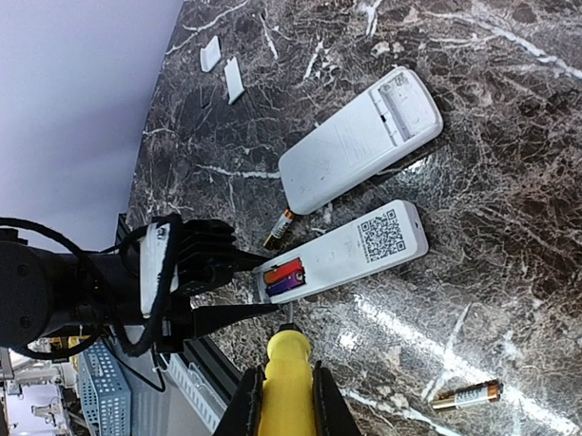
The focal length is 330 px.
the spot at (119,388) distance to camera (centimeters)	56.2
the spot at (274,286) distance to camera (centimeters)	25.8
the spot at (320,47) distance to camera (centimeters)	26.5
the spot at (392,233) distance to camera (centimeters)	18.8
